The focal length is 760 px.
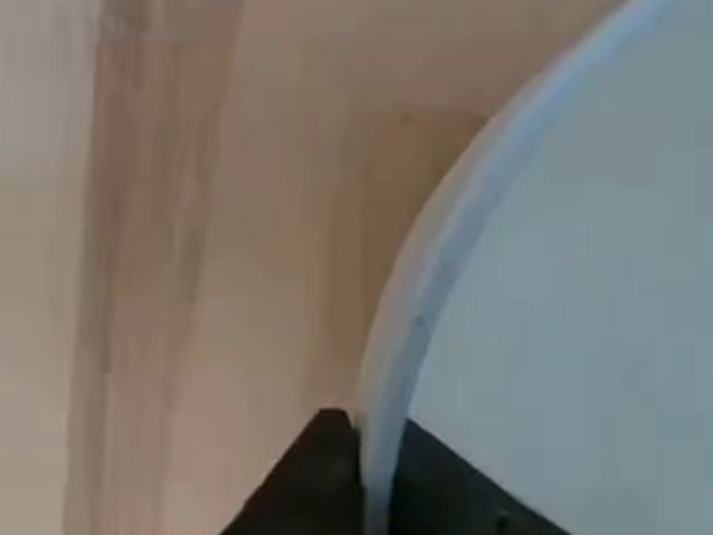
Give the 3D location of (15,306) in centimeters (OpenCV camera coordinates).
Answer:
(-6.4, 0.7, 13.6)

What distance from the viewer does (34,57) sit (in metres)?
0.126

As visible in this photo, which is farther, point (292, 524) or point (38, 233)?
point (38, 233)

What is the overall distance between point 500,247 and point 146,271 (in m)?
0.066

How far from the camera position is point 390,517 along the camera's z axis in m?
0.078

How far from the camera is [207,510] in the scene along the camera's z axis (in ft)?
0.515

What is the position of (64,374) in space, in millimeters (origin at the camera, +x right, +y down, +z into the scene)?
(-57, 21, 142)

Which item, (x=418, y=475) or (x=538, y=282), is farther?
(x=538, y=282)

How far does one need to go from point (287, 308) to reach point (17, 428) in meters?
0.059

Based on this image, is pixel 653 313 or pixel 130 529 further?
pixel 130 529

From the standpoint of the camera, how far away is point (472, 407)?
12.1cm

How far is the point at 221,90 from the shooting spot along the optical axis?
5.32 inches

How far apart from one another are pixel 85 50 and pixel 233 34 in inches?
1.00

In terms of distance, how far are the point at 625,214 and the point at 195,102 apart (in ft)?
0.244

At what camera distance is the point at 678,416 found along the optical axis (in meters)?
0.137

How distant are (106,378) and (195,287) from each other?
0.026 meters

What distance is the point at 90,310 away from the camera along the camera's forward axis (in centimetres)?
14.0

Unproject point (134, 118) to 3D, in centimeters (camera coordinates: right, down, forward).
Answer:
(-3.9, -2.6, 13.3)

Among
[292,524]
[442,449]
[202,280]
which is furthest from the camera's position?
[202,280]

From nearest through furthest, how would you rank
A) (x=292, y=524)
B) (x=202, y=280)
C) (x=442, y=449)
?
(x=292, y=524) → (x=442, y=449) → (x=202, y=280)

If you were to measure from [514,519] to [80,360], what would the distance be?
99 mm

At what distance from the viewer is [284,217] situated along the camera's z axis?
144mm

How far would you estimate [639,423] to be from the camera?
13.4cm
